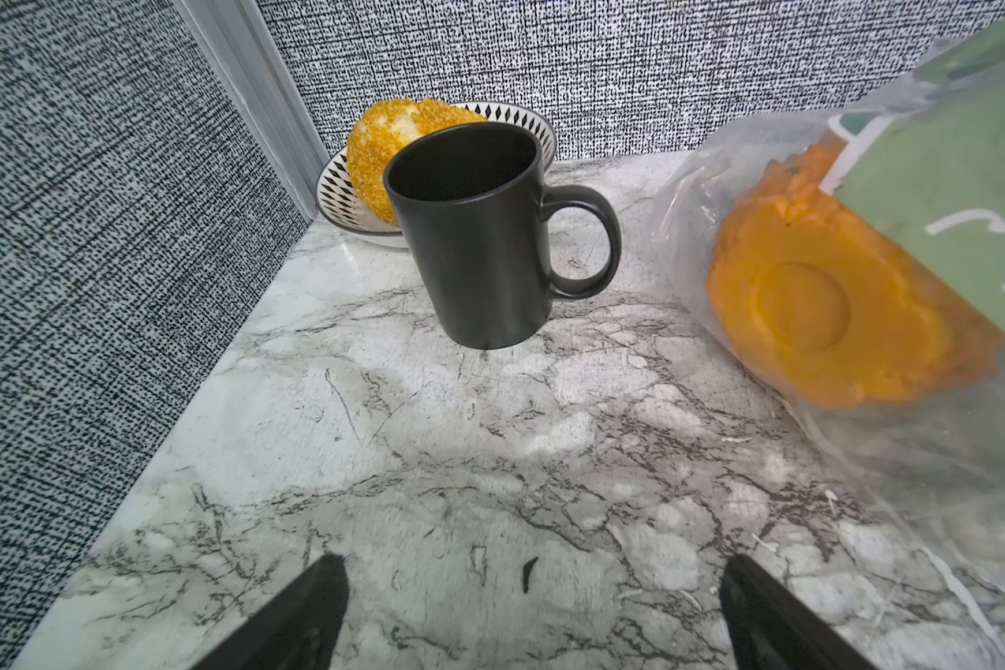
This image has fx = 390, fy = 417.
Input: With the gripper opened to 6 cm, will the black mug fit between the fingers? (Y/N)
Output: N
